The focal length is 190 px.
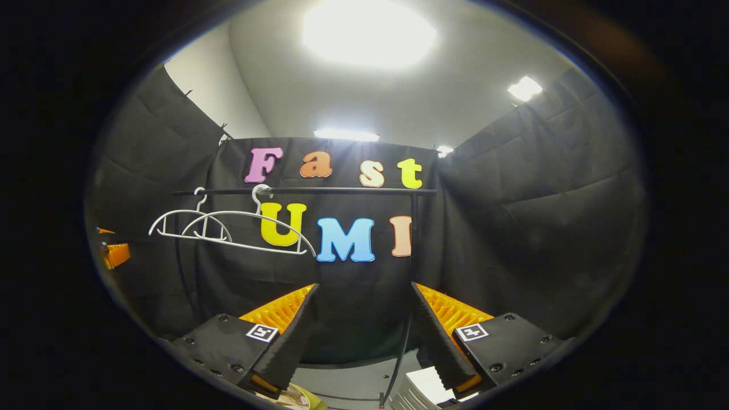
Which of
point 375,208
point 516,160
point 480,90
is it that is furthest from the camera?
point 480,90

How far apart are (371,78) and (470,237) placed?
219.4cm

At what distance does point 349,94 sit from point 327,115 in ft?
1.891

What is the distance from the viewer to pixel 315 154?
4.024 ft

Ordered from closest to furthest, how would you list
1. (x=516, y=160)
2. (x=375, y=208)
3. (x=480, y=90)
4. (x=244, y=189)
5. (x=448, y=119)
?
(x=244, y=189) → (x=516, y=160) → (x=375, y=208) → (x=480, y=90) → (x=448, y=119)

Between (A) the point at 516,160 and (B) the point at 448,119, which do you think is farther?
(B) the point at 448,119

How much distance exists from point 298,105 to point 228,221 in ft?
7.119

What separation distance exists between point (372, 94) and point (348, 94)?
31.0 cm

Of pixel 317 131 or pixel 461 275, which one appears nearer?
pixel 461 275

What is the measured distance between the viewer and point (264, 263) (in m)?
0.903

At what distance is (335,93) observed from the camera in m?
1.945

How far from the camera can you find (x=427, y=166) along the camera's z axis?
133.1cm

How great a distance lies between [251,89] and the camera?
64.30 inches

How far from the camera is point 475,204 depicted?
84.6 cm

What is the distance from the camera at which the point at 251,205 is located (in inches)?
40.67

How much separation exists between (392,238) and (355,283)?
385 mm

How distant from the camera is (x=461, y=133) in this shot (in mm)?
2567

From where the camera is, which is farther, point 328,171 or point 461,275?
point 328,171

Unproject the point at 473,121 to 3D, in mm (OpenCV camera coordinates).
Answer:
(1691, -1566, 2205)

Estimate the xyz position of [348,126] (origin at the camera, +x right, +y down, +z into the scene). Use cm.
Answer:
(-28.1, -152.3, 268.8)

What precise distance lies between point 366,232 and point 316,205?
36.9cm

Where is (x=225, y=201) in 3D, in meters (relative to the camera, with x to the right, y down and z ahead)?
(-0.930, -0.056, 0.953)

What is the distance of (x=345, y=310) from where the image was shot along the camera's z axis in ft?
3.086
